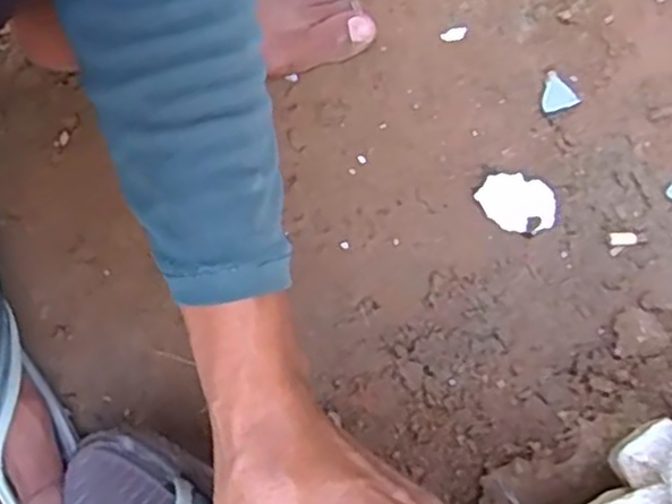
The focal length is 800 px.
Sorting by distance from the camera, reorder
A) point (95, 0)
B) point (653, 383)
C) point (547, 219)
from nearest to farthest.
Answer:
point (95, 0)
point (653, 383)
point (547, 219)

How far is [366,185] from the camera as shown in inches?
21.57

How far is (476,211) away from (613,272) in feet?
0.325

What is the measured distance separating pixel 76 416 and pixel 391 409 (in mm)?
190

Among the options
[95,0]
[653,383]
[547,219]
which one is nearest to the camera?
[95,0]

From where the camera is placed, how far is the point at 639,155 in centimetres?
55.2

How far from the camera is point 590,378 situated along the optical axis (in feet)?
1.610

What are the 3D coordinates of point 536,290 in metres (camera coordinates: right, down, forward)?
(0.132, 0.025, 0.520)

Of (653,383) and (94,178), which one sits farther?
(94,178)

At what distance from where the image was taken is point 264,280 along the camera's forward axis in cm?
32.3

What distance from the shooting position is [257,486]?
0.312 metres

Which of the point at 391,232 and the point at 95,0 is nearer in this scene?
the point at 95,0

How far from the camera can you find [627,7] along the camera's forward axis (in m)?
0.575

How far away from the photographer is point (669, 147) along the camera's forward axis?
0.546m

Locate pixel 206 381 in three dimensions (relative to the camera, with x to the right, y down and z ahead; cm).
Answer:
(-5.1, 5.1, 32.5)

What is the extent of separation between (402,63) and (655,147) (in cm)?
18.9

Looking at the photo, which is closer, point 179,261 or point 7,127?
point 179,261

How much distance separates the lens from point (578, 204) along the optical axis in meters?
0.544

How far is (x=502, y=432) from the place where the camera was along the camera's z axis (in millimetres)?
477

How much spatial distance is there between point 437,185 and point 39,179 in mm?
273

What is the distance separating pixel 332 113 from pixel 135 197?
0.256 meters

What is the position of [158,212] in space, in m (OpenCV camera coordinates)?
(-0.070, -0.016, 0.321)
